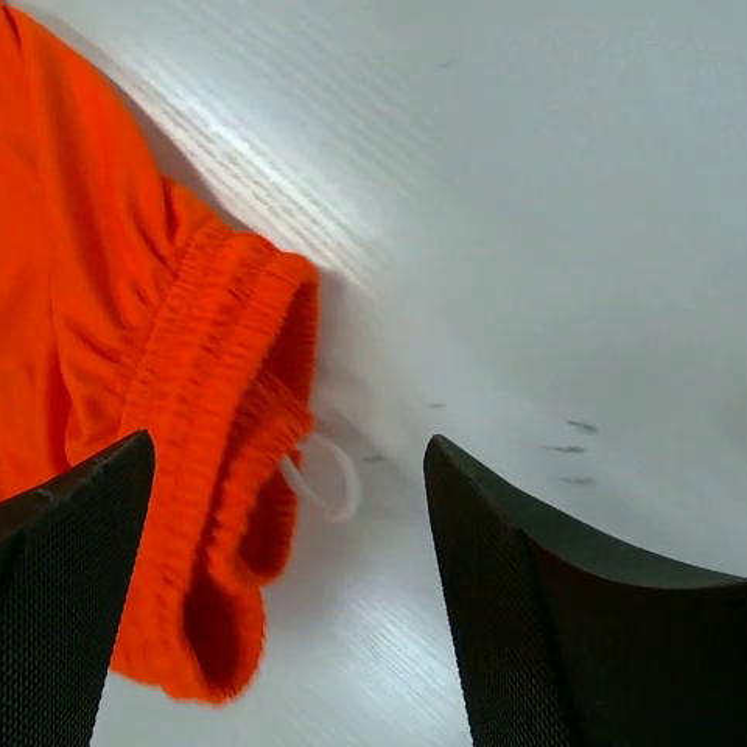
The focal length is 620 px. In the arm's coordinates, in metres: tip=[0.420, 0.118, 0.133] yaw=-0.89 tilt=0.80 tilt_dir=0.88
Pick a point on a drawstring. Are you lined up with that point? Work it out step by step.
Drawstring: pixel (354, 490)
Where the gripper would land if it went straight down: (362, 391)
Error right in the picture ≈ -0.004 m
Error up in the picture ≈ -0.045 m
Picture right, in the arm's axes = (cos(yaw), sin(yaw)) = (cos(-0.89), sin(-0.89)) = (0.629, -0.777)
Picture up, in the arm's axes = (-sin(yaw), cos(yaw)) = (0.777, 0.629)
Move = error right * picture right + error up * picture up = -0.004 * (0.629, -0.777) + (-0.045) * (0.777, 0.629) = (-0.037, -0.025) m
New position = tip + move = (0.420, 0.118) + (-0.037, -0.025) = (0.383, 0.093) m
Length of the move = sqrt((-0.037)^2 + (-0.025)^2) = 0.045 m
Lined up (within 0.02 m)? 0.045 >= 0.02, so no
